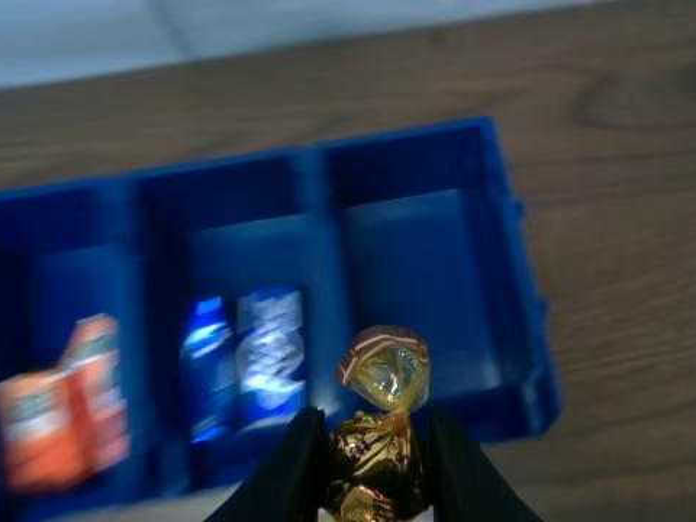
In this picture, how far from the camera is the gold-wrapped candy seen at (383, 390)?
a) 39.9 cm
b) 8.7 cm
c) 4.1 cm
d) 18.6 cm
b) 8.7 cm
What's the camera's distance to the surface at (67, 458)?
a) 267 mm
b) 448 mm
a) 267 mm
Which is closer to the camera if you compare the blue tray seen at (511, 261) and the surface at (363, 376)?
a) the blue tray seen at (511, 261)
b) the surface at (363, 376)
b) the surface at (363, 376)
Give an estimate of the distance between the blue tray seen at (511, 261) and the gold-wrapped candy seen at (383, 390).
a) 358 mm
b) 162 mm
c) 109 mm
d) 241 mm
b) 162 mm
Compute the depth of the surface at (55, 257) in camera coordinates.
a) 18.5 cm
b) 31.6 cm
b) 31.6 cm
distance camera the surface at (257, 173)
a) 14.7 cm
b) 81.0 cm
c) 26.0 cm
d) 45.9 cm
c) 26.0 cm
